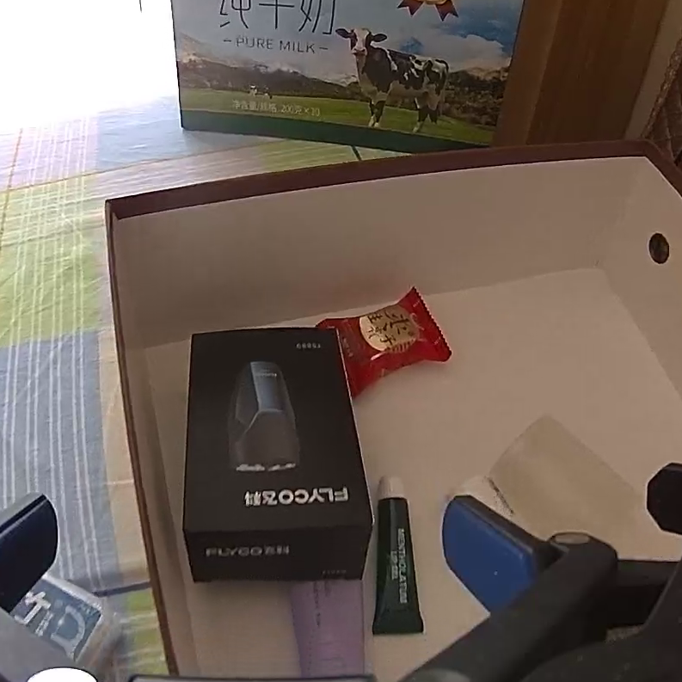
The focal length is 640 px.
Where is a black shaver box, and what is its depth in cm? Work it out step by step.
Position in the image: (274, 504)
Edge pixels: (186, 454), (360, 453)
Apparent span = sqrt((360 - 186)**2 + (454 - 453)**2) = 174 px
Physical span ~ 7.8 cm
Distance = focal length * physical span / apparent span = 640 * 7.8 / 174 = 28.7 cm
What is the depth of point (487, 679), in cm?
6.1
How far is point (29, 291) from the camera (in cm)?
43.4
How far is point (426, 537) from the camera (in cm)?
31.6
